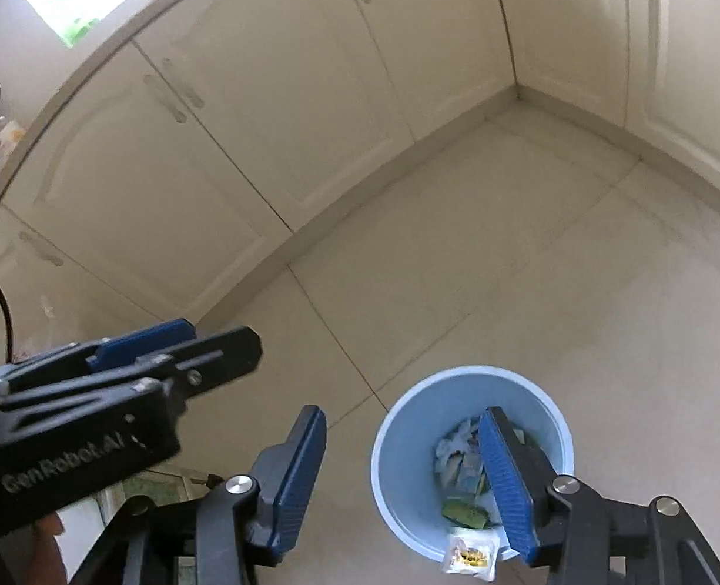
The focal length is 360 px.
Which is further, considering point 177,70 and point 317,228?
point 317,228

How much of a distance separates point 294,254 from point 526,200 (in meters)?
0.62

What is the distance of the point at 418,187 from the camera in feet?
3.09

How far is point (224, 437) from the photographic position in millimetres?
803

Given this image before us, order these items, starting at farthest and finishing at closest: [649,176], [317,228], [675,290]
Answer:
[317,228] > [649,176] > [675,290]

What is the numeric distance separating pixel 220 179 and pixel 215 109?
0.547 ft

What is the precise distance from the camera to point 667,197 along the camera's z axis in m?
0.60

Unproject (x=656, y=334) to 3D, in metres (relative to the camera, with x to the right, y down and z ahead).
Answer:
(0.539, 0.067, 0.499)

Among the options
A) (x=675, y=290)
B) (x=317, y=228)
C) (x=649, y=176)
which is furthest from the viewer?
(x=317, y=228)

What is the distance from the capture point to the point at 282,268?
3.325 feet

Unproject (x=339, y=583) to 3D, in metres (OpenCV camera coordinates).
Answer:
(-0.057, 0.548, 0.527)

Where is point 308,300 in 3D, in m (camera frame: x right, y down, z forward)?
(-0.129, 0.018, 0.898)

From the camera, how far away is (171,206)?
744 mm

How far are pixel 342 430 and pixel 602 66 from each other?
1.07 m

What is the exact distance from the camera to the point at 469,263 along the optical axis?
751mm

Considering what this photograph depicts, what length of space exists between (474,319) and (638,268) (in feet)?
1.21

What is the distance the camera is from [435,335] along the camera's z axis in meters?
0.70

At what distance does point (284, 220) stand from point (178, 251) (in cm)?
28.6

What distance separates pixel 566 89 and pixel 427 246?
65.8cm

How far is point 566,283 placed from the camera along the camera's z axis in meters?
0.63

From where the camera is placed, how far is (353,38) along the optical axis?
2.249 feet

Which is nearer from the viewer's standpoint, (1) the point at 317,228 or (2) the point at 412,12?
(2) the point at 412,12

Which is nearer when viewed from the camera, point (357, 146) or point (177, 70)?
point (177, 70)
